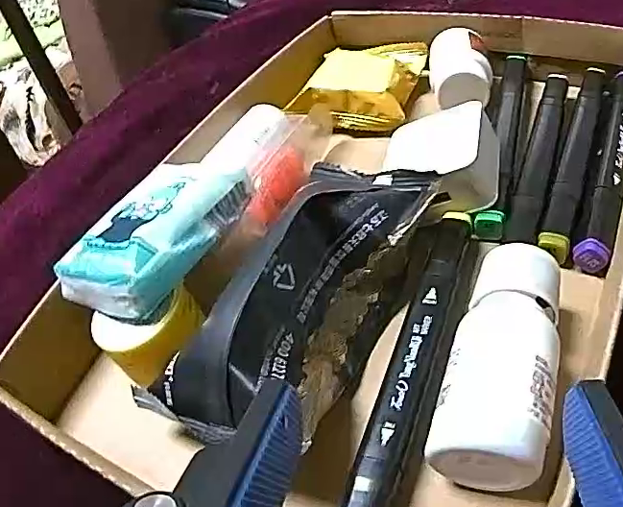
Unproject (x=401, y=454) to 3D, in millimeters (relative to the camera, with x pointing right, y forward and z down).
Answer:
(25, 169, 60)

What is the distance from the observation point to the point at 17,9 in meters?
0.780

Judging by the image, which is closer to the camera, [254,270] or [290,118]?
[254,270]

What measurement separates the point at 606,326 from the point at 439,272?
0.065m

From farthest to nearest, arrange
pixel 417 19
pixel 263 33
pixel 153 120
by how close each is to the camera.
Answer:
pixel 263 33, pixel 153 120, pixel 417 19

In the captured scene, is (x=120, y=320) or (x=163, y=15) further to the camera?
(x=163, y=15)

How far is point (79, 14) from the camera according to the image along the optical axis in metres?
1.220

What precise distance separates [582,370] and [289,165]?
0.161 meters

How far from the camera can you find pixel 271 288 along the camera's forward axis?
190 millimetres

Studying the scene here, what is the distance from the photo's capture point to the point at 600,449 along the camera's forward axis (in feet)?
0.280

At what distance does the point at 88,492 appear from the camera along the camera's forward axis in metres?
0.197

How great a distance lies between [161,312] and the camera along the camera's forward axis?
0.662 feet

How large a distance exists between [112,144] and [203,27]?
3.521 feet

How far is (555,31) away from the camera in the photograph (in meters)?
0.289

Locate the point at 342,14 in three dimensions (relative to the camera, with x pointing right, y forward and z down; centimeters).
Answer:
(1.5, 35.0, -14.9)

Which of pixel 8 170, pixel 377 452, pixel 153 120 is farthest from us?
pixel 8 170

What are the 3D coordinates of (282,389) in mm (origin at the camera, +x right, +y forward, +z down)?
(-6, 107, 25)

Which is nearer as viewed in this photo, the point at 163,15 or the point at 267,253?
the point at 267,253

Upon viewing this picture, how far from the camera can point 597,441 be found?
87mm

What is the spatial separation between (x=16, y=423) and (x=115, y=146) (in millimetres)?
189

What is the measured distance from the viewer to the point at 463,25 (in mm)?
316

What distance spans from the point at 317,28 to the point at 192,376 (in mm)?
248

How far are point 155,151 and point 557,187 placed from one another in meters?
0.233
